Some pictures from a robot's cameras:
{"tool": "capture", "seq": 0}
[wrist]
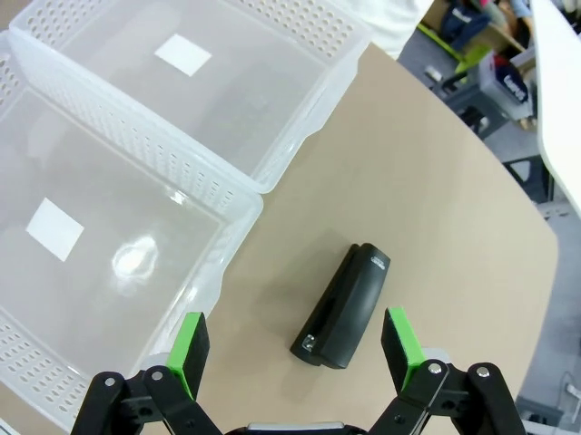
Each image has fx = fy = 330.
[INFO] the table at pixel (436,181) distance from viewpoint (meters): 0.367
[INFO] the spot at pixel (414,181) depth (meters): 0.356
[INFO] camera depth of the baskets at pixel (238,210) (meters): 0.243
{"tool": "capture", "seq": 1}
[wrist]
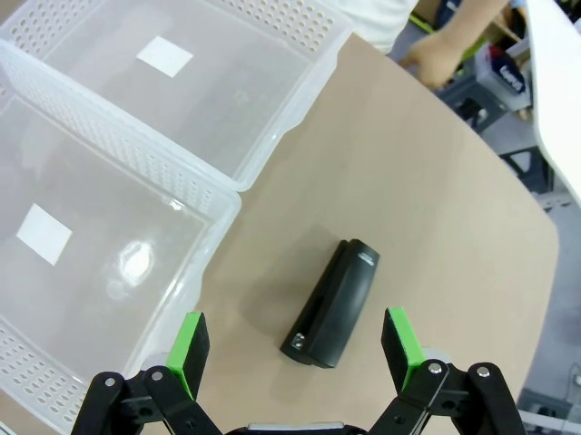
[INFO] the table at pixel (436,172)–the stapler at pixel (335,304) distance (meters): 0.217
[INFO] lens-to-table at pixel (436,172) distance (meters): 0.366
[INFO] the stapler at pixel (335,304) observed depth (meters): 0.254
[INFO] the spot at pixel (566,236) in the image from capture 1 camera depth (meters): 1.830
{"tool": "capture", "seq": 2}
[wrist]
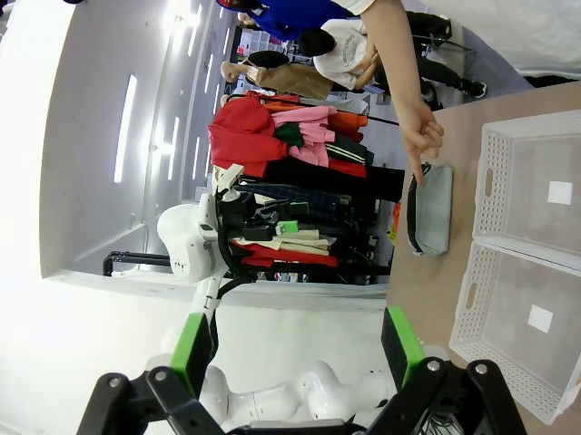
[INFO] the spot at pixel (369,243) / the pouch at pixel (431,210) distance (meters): 2.478
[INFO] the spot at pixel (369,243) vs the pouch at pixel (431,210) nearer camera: pouch at pixel (431,210)
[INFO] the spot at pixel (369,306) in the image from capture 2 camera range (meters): 2.082
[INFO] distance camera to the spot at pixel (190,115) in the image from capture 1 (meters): 0.288
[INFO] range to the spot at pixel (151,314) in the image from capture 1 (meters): 0.251
